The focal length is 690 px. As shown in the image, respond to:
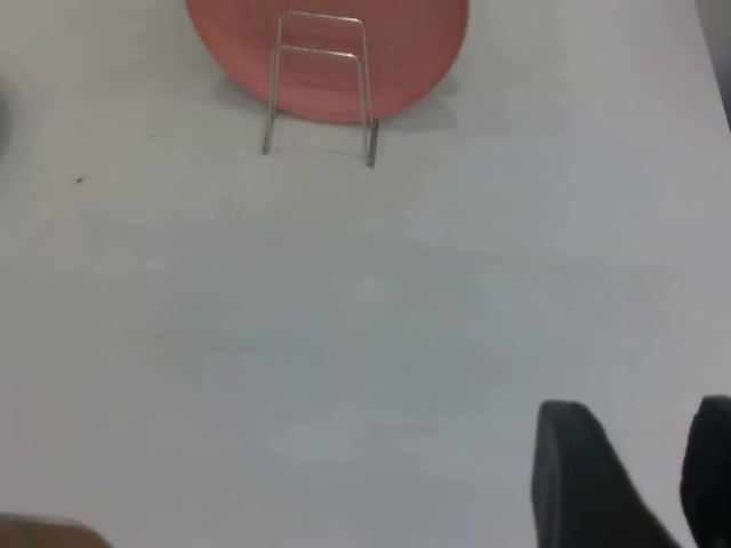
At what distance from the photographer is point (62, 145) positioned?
54.2cm

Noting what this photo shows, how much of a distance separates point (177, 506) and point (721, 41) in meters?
0.644

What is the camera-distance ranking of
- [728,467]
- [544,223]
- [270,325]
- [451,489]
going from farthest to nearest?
[544,223] > [270,325] > [451,489] > [728,467]

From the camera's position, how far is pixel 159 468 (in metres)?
0.418

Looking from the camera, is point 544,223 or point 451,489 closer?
point 451,489

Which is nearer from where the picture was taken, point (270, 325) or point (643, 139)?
point (270, 325)

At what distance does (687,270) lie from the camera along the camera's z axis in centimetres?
50.9

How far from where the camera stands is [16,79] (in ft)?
1.888

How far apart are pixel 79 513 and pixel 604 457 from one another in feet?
1.230

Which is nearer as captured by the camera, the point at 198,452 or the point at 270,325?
the point at 198,452

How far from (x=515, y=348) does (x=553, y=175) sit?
159 millimetres

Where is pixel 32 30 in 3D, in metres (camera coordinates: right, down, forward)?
(-0.282, -0.216, 0.606)

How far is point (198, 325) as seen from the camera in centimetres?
46.8

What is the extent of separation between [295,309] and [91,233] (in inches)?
6.27

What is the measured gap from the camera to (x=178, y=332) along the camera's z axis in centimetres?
46.5

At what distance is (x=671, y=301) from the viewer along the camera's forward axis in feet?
1.623

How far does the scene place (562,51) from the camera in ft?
2.043

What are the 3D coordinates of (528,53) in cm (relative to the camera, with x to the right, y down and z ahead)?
(15.0, -20.1, 62.0)

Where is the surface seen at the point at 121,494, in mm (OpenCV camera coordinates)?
(-139, 126, 410)

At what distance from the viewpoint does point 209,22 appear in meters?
0.520

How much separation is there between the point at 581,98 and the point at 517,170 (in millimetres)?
102

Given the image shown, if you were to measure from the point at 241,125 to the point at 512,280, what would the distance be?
24.8cm

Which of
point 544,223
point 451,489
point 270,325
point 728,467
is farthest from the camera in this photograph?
point 544,223
